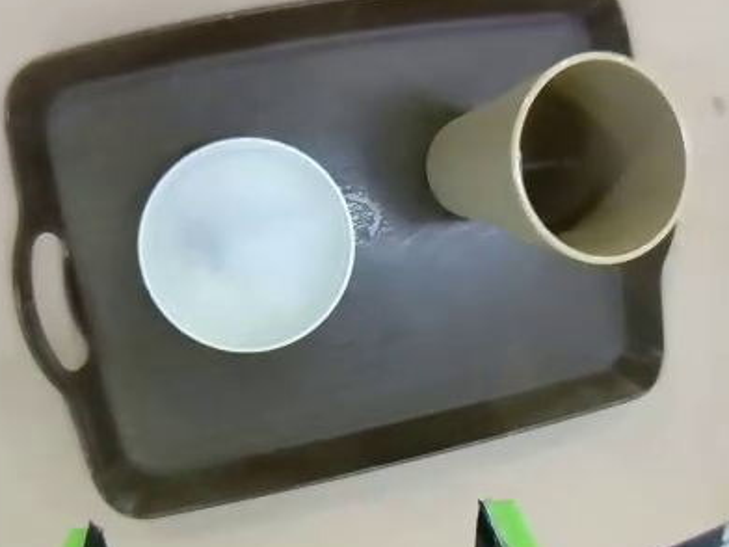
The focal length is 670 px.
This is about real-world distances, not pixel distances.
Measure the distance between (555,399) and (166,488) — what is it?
0.267 metres

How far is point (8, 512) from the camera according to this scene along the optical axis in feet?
1.313

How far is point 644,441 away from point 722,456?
0.296ft

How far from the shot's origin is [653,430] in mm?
483

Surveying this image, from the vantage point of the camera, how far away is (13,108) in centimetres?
34.9

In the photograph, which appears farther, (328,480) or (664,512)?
(664,512)

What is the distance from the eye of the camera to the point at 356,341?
0.424m

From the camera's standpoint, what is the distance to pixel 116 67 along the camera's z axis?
0.371m

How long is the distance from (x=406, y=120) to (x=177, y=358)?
0.204 metres

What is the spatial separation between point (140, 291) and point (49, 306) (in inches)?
2.31

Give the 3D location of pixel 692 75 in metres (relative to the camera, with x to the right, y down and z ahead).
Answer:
(0.244, -0.150, 0.450)

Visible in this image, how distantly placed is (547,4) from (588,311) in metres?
0.210

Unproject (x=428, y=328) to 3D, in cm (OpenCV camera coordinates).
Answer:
(4.1, 3.5, 43.1)

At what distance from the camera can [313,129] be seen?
0.402 meters

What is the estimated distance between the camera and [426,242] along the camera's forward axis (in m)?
0.424

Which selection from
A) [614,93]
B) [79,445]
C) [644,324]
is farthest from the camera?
[644,324]

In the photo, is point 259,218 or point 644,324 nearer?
point 259,218

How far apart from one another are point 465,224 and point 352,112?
10.0 cm

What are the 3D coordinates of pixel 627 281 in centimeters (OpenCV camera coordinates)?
(18.7, 0.4, 45.5)

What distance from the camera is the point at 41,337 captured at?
1.184ft

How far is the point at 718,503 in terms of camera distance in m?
0.508

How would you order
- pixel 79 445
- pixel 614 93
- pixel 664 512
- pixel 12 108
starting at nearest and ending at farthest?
pixel 614 93
pixel 12 108
pixel 79 445
pixel 664 512

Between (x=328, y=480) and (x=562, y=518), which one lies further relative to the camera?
(x=562, y=518)
